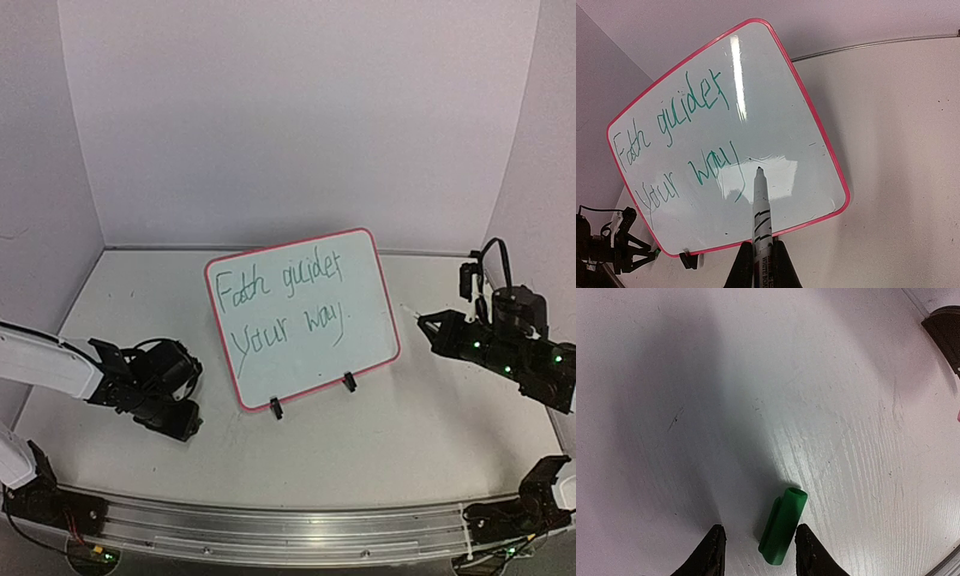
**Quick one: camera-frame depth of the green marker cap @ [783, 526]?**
Around 9.2 centimetres

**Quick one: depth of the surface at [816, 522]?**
Around 10.1 centimetres

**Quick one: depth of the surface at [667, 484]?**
Around 9.1 centimetres

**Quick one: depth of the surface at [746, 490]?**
Around 9.5 centimetres

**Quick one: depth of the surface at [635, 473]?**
Around 8.8 centimetres

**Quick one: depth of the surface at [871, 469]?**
Around 10.1 centimetres

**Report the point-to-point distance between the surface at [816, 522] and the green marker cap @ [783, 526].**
Around 2.1 centimetres

